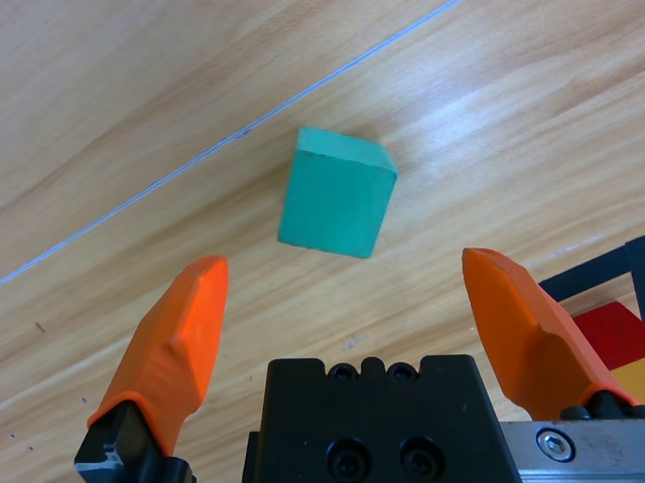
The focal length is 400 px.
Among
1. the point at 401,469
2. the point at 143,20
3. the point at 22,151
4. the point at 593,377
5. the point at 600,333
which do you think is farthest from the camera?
the point at 600,333

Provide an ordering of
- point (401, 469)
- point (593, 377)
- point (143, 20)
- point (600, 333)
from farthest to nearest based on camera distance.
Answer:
point (600, 333)
point (143, 20)
point (593, 377)
point (401, 469)

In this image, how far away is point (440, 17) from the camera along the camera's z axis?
0.161 m

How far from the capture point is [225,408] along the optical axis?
0.269 meters

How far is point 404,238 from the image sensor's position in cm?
21.0

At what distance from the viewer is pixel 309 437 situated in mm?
66

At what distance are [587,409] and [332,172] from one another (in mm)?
105

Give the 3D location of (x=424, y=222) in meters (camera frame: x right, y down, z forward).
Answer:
(0.053, -0.011, 0.206)

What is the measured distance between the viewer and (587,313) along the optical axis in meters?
0.236

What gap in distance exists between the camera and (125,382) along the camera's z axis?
0.267 feet

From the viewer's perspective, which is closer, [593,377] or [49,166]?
[593,377]

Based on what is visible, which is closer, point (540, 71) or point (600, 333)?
point (540, 71)

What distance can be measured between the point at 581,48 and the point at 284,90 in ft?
0.420

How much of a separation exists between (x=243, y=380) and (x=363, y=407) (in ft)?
0.670

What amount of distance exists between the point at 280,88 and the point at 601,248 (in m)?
0.190

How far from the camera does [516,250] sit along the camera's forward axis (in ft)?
0.703

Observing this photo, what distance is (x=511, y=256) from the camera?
216mm

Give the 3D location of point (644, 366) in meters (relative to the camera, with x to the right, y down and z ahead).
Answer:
(0.161, 0.061, 0.195)

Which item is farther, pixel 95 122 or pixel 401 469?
pixel 95 122

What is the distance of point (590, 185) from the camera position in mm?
197

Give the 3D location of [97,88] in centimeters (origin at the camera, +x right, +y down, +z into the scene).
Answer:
(-9.8, -6.9, 17.1)

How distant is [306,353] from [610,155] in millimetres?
195

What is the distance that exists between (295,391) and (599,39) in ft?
0.627
